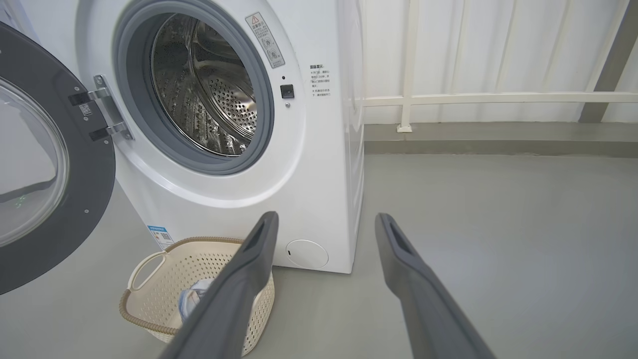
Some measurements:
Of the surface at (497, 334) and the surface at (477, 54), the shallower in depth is the surface at (497, 334).
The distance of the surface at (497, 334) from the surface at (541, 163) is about 79.4 cm.
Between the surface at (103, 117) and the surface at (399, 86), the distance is 104.8 cm.
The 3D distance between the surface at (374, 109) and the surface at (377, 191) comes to 49.7 cm.
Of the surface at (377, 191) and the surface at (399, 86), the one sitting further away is the surface at (399, 86).
